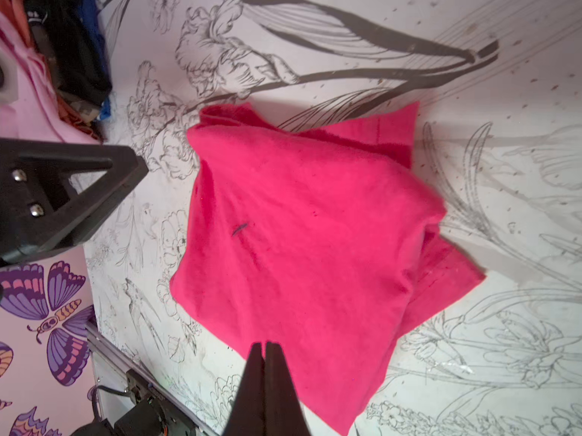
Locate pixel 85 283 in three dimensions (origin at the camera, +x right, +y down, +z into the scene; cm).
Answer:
(-51.3, 15.1, 58.4)

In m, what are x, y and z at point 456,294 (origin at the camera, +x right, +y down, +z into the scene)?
(0.105, 0.046, 0.175)

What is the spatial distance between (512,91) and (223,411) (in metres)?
0.433

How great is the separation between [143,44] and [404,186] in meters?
0.336

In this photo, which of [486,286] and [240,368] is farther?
[240,368]

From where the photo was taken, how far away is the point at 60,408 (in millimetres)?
569

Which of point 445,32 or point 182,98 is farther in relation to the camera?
point 182,98

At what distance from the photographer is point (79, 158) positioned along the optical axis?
15.2 cm

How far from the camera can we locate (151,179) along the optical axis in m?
0.335

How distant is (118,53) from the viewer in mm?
320

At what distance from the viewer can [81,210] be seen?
0.151 m

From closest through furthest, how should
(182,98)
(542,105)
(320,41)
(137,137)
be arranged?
(542,105), (320,41), (182,98), (137,137)

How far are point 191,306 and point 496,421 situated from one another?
0.249 m

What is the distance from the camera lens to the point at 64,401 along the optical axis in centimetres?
57.6

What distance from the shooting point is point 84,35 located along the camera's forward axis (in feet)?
1.026

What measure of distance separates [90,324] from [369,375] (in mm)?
696

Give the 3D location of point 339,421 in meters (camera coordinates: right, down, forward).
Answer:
(0.038, 0.152, 0.209)

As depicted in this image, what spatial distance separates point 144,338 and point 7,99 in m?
0.405

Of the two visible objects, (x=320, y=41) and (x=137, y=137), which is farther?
(x=137, y=137)

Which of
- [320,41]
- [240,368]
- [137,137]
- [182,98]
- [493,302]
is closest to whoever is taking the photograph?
[493,302]

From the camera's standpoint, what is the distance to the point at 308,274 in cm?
20.9

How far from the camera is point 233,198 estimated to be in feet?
0.749

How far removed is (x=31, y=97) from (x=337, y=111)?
39.9 centimetres
